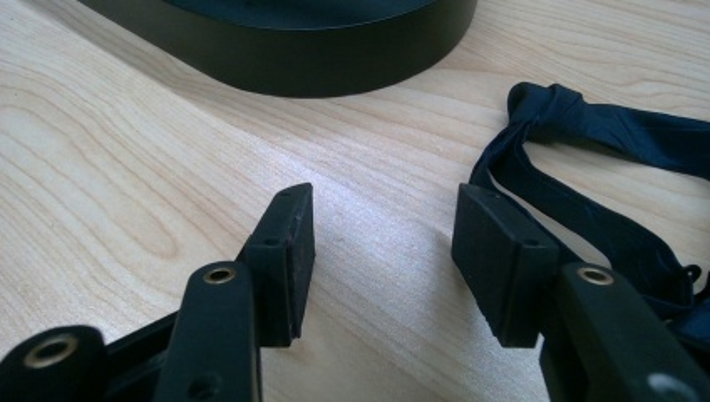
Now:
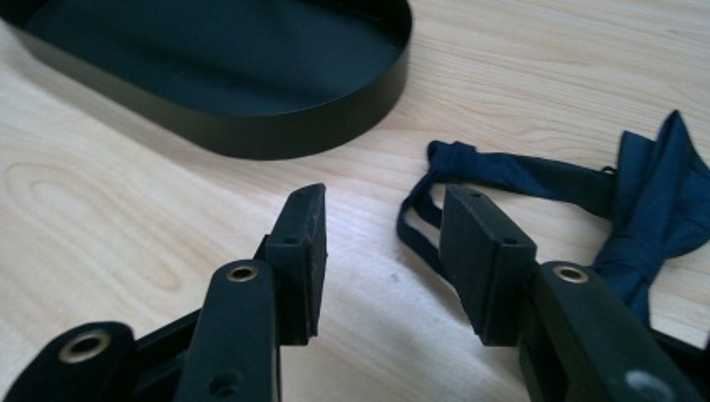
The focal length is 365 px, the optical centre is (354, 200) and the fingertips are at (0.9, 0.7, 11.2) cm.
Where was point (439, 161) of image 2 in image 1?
[531, 109]
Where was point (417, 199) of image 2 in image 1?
[496, 160]
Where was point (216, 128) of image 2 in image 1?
[227, 46]
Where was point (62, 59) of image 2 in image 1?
out of view
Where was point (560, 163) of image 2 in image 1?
[697, 121]
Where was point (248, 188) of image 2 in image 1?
[271, 131]
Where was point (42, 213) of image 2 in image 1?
[4, 146]
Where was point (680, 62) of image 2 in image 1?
out of view
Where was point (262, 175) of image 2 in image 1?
[289, 115]
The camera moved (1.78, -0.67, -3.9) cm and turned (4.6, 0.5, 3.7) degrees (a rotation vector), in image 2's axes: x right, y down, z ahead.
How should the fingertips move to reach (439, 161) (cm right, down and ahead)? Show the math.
In image 1: (531, 109)
Lens distortion: small
Without the rotation = (531, 109) rotated by (-4.6, -0.5, -3.7) degrees = (519, 129)
Shift in x = 519 - 439 = 80 px
Pixels from centre = 519 - 354 = 165 px
Depth = (focal length × move right - pixels from centre × move ahead) / shift = (365 × 1.78 - 165 × (-3.9)) / 80 = (649.7 - (-643.5)) / 80 = 1293.2 / 80 = 16.2 cm
Right of the camera = (x - centre x) × depth / focal length = (439 - 354) × 16.2 / 365 = 3.8 cm
Down from the camera = (y - centre y) × depth / focal length = (161 - 200) × 16.2 / 365 = -1.7 cm
From the fingertips = (right, down, depth) - fingertips = (3.8, -1.7, 16.2) - (0.9, 0.7, 11.2) = (2.9, -2.4, 5.0) cm
Is that point where the fingertips would close? no
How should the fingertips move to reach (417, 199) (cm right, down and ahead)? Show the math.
In image 1: (496, 160)
Lens distortion: small
Without the rotation = (496, 160) rotated by (-4.6, -0.5, -3.7) degrees = (490, 181)
Shift in x = 490 - 417 = 73 px
Pixels from centre = 490 - 354 = 136 px
Depth = (focal length × move right - pixels from centre × move ahead) / shift = (365 × 1.78 - 136 × (-3.9)) / 73 = (649.7 - (-530.4)) / 73 = 1180.1 / 73 = 16.2 cm
Right of the camera = (x - centre x) × depth / focal length = (417 - 354) × 16.2 / 365 = 2.8 cm
Down from the camera = (y - centre y) × depth / focal length = (199 - 200) × 16.2 / 365 = 0.0 cm
From the fingertips = (right, down, depth) - fingertips = (2.8, 0.0, 16.2) - (0.9, 0.7, 11.2) = (1.9, -0.7, 5.0) cm
Is that point where the fingertips would close? no
